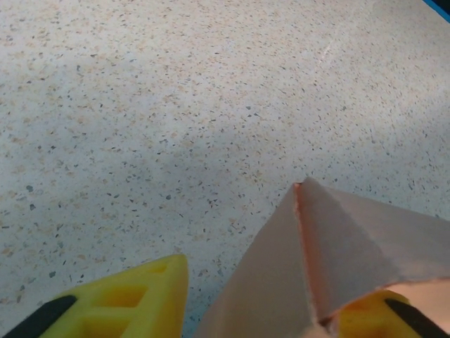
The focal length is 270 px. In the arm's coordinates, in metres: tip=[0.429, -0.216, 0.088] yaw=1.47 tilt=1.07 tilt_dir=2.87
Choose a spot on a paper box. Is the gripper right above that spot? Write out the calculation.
Paper box: at (382, 253)
Where the gripper would land: (190, 298)
Offset right in the picture: about 0.020 m
Offset up in the picture: about -0.005 m, after correcting for the viewing angle (in raw pixels, the point is above the landing spot)
Picture right, in the arm's axes = (cos(yaw), sin(yaw)) = (cos(1.47), sin(1.47)) = (0.101, 0.995)
Picture up, in the arm's axes = (-sin(yaw), cos(yaw)) = (-0.995, 0.101)
Move = offset right * picture right + offset up * picture up = 0.020 * (0.101, 0.995) + (-0.005) * (-0.995, 0.101) = (0.007, 0.019) m
Goal = tip + move = (0.429, -0.216) + (0.007, 0.019) = (0.436, -0.197) m
Distance to move = sqrt(0.007^2 + 0.019^2) = 0.02025 m
Lined up (within 0.02 m)? 0.02025 >= 0.02, so no
